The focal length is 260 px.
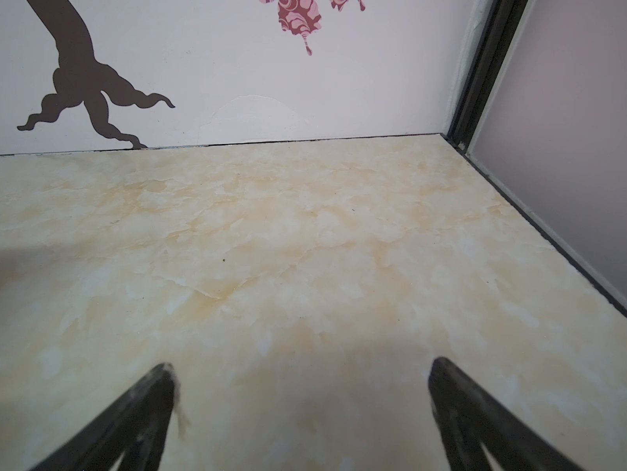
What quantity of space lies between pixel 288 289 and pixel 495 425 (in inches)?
6.86

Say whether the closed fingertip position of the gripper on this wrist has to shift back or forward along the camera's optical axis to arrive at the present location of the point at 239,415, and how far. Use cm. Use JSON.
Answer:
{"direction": "forward", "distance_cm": 7.0}

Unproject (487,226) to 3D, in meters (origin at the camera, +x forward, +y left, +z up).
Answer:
(0.287, -0.183, 0.010)

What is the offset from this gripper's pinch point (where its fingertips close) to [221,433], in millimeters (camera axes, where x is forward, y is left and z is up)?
(63, 49, -64)

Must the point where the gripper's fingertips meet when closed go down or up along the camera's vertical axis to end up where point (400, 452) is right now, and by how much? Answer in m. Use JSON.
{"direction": "down", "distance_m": 0.068}

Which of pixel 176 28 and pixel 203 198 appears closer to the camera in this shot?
pixel 203 198

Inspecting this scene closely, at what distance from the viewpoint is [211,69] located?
0.392 m

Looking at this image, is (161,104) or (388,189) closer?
(388,189)

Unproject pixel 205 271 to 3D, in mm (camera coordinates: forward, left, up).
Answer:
(241, 100, -31)

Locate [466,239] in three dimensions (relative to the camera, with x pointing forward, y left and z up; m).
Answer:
(0.273, -0.153, -0.003)

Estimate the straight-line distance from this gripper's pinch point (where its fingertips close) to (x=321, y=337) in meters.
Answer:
0.109

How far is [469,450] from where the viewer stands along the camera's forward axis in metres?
0.083

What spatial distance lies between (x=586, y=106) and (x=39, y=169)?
0.694m

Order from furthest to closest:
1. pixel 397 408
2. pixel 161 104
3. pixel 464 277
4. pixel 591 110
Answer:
1. pixel 161 104
2. pixel 591 110
3. pixel 464 277
4. pixel 397 408

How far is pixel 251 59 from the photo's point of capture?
1.283 feet

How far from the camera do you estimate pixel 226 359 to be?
188 millimetres

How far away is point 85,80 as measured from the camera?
37.8 cm

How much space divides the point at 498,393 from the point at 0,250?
0.450 meters

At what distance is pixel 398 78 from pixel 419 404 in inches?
16.92

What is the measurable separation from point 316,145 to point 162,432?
0.384 meters

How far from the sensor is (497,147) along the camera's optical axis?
41.8 cm

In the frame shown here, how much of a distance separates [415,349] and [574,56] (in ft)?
1.164

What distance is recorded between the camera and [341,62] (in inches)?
15.99

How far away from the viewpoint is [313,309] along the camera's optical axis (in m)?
0.217

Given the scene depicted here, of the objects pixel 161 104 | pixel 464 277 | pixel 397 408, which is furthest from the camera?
pixel 161 104

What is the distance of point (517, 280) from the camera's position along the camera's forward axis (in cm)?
24.0

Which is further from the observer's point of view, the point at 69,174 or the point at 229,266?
the point at 69,174
